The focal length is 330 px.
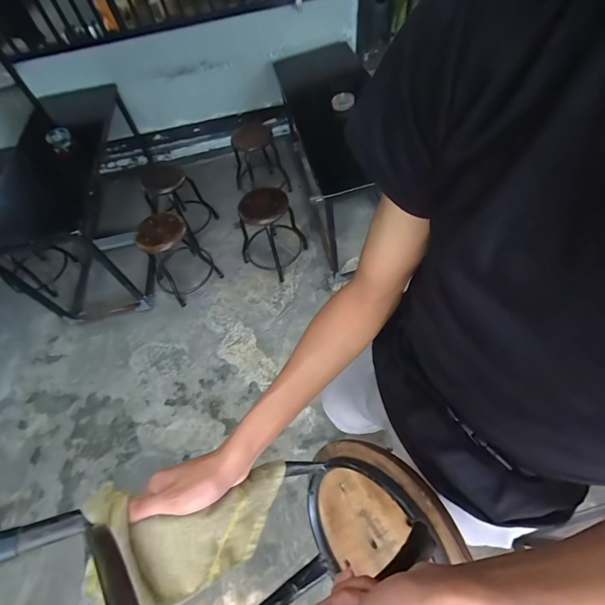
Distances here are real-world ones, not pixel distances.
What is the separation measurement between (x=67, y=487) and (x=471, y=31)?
1743 mm

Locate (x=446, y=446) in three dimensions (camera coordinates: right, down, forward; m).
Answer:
(0.166, 0.166, 0.380)

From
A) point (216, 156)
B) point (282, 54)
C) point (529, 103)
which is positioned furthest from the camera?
point (216, 156)

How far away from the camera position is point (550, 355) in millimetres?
210

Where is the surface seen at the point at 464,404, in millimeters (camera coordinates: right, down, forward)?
(153, 97, 313)

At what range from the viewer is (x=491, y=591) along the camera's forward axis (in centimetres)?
24.0

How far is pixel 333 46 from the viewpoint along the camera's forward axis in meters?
2.152

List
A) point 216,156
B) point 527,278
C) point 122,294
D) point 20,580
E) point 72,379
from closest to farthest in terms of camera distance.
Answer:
point 527,278 → point 20,580 → point 72,379 → point 122,294 → point 216,156

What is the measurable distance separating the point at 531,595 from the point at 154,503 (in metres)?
0.328

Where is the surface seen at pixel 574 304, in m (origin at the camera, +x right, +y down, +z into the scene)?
(0.152, 0.001, 0.185)

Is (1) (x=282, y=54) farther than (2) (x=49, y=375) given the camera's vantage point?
Yes

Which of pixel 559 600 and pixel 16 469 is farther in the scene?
pixel 16 469

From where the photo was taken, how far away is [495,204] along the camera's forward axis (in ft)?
0.671

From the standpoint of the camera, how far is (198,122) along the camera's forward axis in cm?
225.7

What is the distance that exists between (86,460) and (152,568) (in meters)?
1.297

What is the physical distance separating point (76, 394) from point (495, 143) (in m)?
1.819

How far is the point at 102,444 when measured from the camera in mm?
1382

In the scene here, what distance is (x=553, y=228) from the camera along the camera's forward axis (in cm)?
18.1

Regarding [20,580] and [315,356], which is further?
[20,580]

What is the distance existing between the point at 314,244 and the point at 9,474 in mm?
1744

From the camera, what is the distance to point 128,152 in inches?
84.37

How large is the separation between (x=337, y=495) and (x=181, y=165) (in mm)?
2487

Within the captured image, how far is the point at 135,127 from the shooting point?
2123 millimetres
